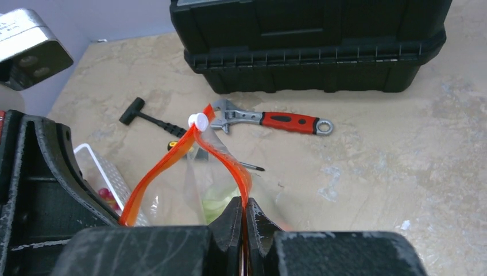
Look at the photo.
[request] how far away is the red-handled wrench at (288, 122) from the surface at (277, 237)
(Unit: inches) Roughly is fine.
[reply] 17 in
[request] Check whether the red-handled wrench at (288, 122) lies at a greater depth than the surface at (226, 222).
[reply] yes
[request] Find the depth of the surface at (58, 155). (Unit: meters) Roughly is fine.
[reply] 0.16 m
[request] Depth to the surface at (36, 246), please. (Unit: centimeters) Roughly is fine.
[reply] 15 cm
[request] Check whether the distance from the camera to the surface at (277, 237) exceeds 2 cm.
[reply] yes
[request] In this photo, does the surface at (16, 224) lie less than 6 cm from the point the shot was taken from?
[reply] no
